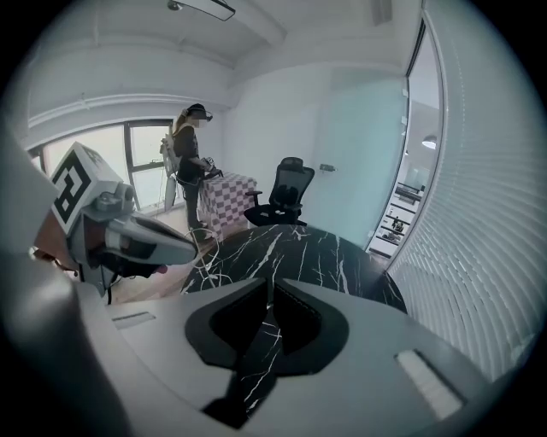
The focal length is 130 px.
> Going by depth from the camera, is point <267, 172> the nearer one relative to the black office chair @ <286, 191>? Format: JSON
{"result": false}
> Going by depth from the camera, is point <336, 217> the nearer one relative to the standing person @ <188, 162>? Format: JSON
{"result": false}
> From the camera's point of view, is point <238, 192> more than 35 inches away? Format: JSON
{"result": true}
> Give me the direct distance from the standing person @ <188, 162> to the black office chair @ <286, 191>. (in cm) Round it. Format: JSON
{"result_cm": 124}
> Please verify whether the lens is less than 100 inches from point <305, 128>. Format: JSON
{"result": true}
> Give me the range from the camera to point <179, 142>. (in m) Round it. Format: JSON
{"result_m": 1.16}
